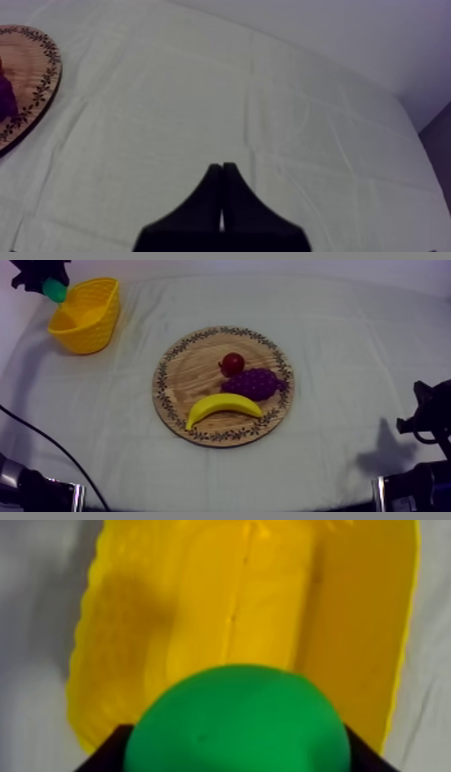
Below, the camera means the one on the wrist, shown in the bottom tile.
depth from camera for the yellow basket at pixel [251, 590] That's 349 mm.
Report the point-to-point distance between the point at [436, 670] and the point at [99, 714]. approx 296 mm
Determine whether the point at [234, 605] or the point at [99, 714] is closer to the camera. The point at [99, 714] is the nearer one.
What's the distance to the point at [436, 670] from the camera position? I'd say 369 mm.
Report the point-to-point distance between the yellow basket at pixel [251, 590] and the point at [18, 695]. My estimate is 216 mm.
Is the point at [372, 712] further away from the camera than the point at [437, 672]? True or false? False
